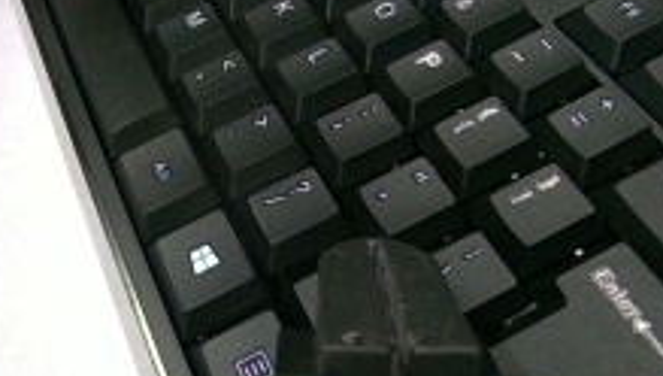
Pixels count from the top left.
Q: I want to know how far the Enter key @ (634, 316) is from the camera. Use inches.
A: 4.1 inches
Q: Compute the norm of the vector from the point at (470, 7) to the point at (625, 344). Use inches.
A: 3.1 inches
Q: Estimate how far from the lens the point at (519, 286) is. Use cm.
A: 11.0 centimeters
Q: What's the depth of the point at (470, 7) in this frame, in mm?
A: 146 millimeters
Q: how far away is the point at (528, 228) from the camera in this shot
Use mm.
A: 115 millimeters
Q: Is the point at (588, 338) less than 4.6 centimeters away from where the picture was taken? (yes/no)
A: no
